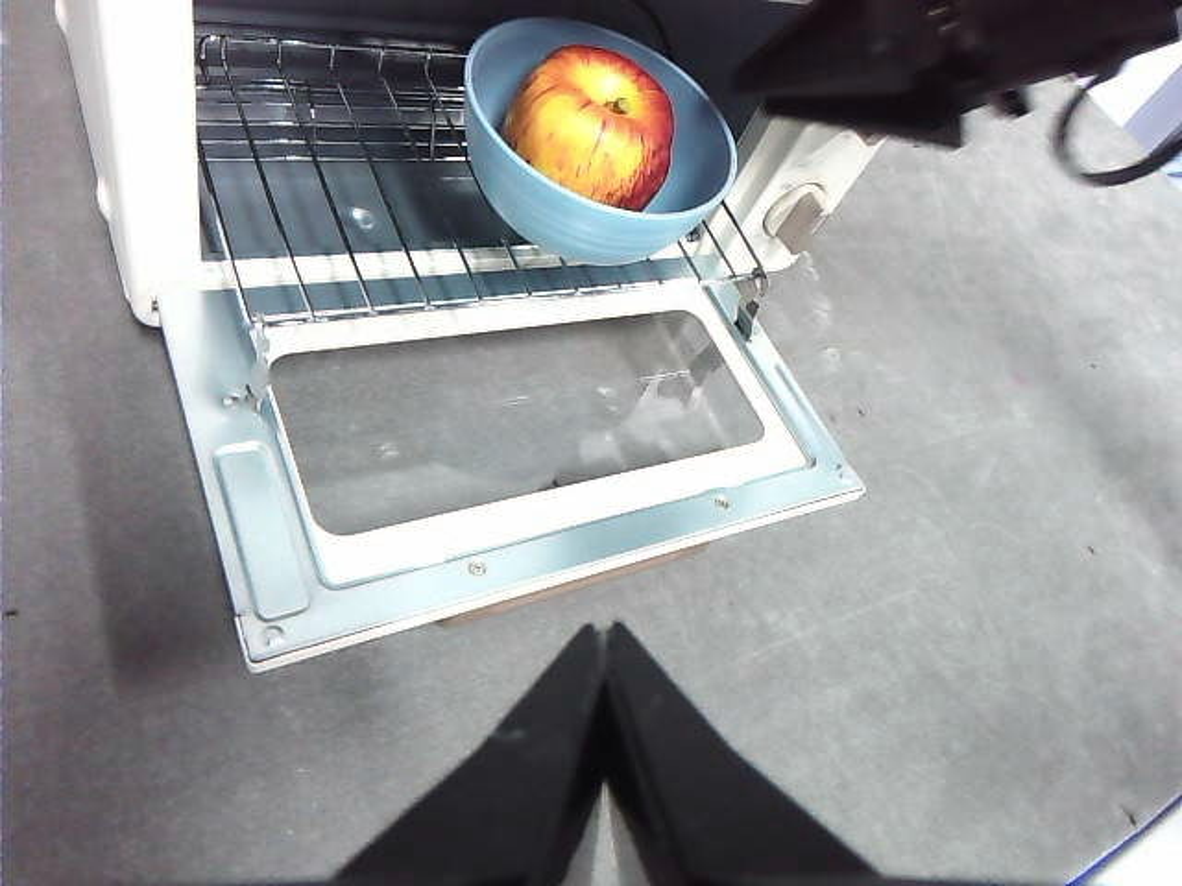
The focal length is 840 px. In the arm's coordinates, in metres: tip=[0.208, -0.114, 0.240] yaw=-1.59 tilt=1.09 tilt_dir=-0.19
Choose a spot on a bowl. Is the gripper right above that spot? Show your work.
Bowl: pixel (601, 226)
Spot straight below the gripper: below the picture
Offset right in the picture ≈ 0.023 m
Offset up in the picture ≈ 0.218 m
Picture right, in the arm's axes = (cos(yaw), sin(yaw)) = (cos(-1.59), sin(-1.59)) = (-0.019, -1.000)
Picture up, in the arm's axes = (-sin(yaw), cos(yaw)) = (1.000, -0.019)
Move = offset right · picture right + offset up · picture up = 0.023 · (-0.019, -1.000) + 0.218 · (1.000, -0.019) = (0.218, -0.027) m
Target = tip + move = (0.208, -0.114) + (0.218, -0.027) = (0.426, -0.141) m
Distance to move = √(0.218² + (-0.027)²) = 0.220 m
Lined up (within 0.02 m)? 0.220 ≥ 0.02, so no
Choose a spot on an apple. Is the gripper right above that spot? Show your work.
Apple: pixel (591, 126)
Spot straight below the gripper: below the picture
Offset right in the picture ≈ 0.013 m
Offset up in the picture ≈ 0.253 m
Picture right, in the arm's axes = (cos(yaw), sin(yaw)) = (cos(-1.59), sin(-1.59)) = (-0.019, -1.000)
Picture up, in the arm's axes = (-sin(yaw), cos(yaw)) = (1.000, -0.019)
Move = offset right · picture right + offset up · picture up = 0.013 · (-0.019, -1.000) + 0.253 · (1.000, -0.019) = (0.253, -0.018) m
Target = tip + move = (0.208, -0.114) + (0.253, -0.018) = (0.461, -0.132) m
Distance to move = √(0.253² + (-0.018)²) = 0.254 m
Lined up (within 0.02 m)? 0.254 ≥ 0.02, so no
